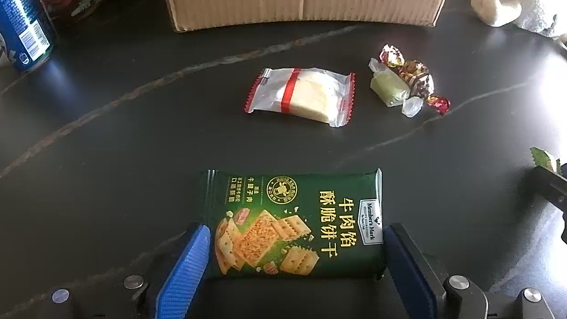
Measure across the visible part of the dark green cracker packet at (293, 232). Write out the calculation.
Real size: about 4.6 cm
Edge pixels: (293, 174), (294, 276)
Apparent size = sqrt((294 - 293)^2 + (276 - 174)^2) = 102 px
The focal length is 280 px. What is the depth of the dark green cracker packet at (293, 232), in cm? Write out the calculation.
Distance from the camera = focal length * real size / apparent size = 280 * 4.6 / 102 = 12.6 cm
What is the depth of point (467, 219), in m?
0.133
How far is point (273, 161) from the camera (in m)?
0.147
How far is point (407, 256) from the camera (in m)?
0.089
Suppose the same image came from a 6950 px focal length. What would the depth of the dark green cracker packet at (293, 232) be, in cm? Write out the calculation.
Distance from the camera = focal length * real size / apparent size = 6950 * 4.6 / 102 = 313.4 cm
